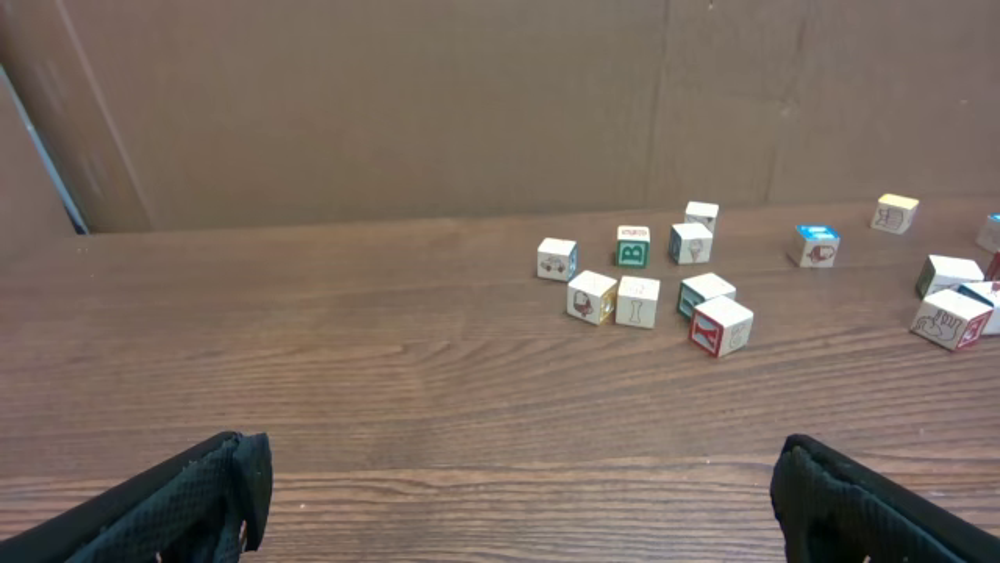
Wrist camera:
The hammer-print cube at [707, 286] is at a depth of 39.7 centimetres.
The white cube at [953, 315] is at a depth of 35.3 centimetres.
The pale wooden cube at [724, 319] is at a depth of 36.0 centimetres.
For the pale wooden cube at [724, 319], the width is 4.3 centimetres.
